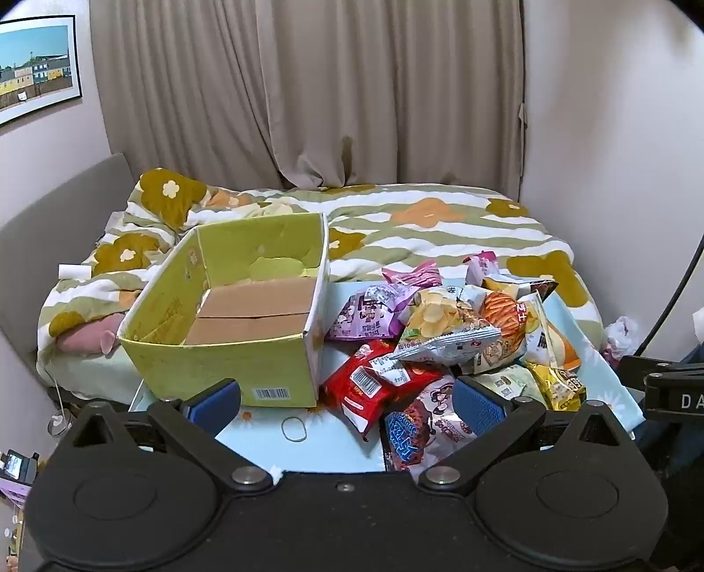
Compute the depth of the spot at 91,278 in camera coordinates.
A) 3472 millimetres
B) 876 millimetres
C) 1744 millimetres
B) 876 millimetres
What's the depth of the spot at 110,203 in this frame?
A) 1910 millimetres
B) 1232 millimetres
B) 1232 millimetres
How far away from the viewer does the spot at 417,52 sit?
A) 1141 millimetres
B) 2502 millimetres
A) 1141 millimetres
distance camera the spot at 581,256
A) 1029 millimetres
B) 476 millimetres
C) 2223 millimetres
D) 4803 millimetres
A) 1029 millimetres
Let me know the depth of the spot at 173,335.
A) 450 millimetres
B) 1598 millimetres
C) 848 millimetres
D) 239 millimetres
A) 450 millimetres
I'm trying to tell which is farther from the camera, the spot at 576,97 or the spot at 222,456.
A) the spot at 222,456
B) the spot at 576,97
B) the spot at 576,97
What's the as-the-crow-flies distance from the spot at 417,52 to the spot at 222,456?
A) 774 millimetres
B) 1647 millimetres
B) 1647 millimetres
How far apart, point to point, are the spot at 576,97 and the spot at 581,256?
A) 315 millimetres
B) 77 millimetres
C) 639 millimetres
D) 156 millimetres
C) 639 millimetres
